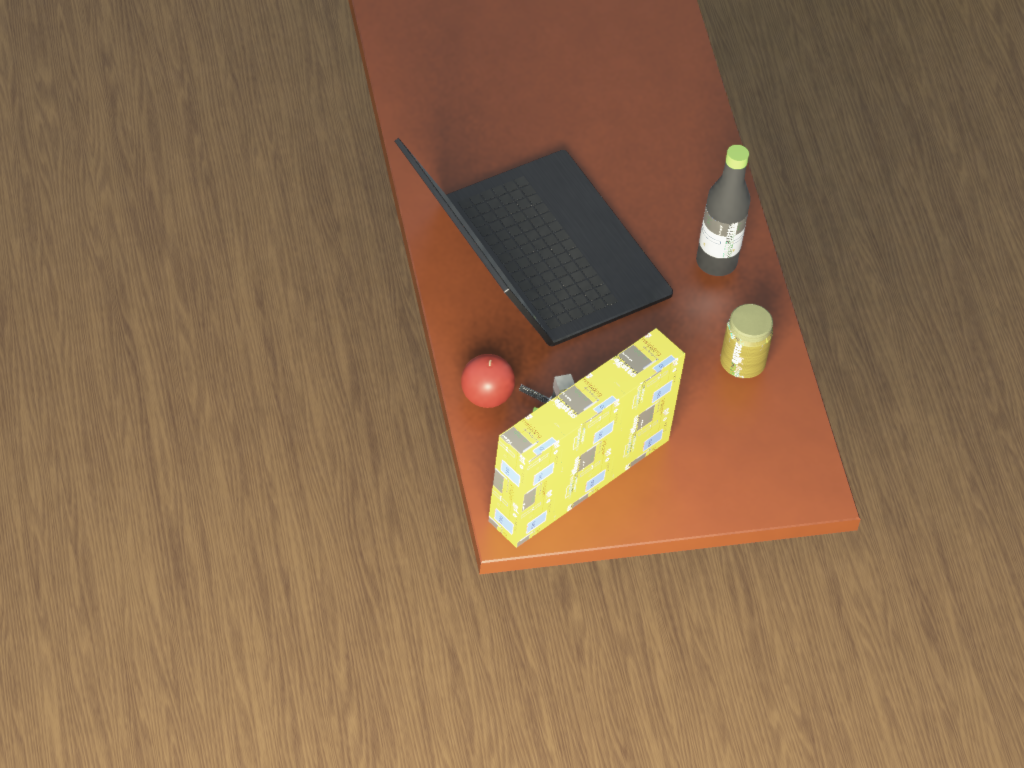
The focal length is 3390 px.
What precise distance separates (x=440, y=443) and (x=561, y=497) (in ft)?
3.422

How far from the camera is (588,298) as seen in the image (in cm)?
479.1

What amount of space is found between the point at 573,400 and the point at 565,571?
3.313ft

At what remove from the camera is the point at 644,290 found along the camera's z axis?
4.810m

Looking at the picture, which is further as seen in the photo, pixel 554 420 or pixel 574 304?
pixel 574 304

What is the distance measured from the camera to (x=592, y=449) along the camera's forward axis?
4.499 m

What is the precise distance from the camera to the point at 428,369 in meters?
5.648

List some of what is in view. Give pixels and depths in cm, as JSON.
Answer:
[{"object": "jar", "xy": [747, 341], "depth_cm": 467.5}, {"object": "box", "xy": [585, 437], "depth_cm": 445.8}]

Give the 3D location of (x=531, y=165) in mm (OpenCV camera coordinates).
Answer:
(28, -318, 4938)

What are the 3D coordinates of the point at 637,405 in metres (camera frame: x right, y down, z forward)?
(0.167, 0.029, 4.511)

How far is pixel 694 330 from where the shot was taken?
4788mm

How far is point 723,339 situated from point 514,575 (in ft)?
2.564

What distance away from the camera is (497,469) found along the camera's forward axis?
4.458 m

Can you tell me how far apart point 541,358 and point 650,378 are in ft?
0.951

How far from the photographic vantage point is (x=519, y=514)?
14.685 feet

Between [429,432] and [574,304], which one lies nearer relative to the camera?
[574,304]

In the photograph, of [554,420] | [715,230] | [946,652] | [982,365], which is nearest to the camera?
[554,420]

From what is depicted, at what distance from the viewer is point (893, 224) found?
5.928m
